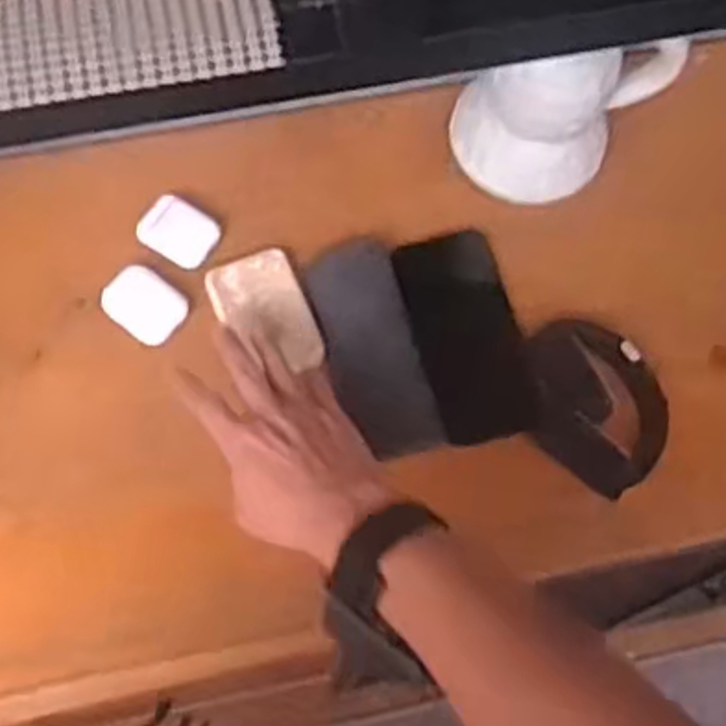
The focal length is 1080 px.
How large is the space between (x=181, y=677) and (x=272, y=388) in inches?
8.77

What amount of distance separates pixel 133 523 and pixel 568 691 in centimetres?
37.8

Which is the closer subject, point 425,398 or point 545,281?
point 425,398

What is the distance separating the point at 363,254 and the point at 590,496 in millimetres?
247

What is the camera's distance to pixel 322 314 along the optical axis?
79.4 cm

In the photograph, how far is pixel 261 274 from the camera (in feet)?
2.645

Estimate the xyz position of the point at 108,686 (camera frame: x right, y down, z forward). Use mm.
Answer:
(-176, 223, 736)

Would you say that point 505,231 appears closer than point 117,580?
No

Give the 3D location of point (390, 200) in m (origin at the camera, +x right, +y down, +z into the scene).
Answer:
(0.022, -0.129, 0.858)

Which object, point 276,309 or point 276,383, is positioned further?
point 276,309

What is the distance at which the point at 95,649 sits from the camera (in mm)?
734

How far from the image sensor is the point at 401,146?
854mm

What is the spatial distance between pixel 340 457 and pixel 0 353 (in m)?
0.313

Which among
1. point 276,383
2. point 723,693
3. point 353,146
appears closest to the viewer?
point 276,383

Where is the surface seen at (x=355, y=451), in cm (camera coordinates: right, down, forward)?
(-0.4, 5.1, 62.4)

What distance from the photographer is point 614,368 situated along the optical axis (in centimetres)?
79.3

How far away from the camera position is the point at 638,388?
0.787 m

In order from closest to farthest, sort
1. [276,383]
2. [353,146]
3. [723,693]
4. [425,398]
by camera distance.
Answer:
[276,383] → [425,398] → [353,146] → [723,693]

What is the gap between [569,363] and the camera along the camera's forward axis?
2.615 ft

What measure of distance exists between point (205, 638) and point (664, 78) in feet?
1.666

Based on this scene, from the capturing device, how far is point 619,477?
0.766 m

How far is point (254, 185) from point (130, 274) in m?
0.127

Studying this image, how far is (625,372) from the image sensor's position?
2.598 feet
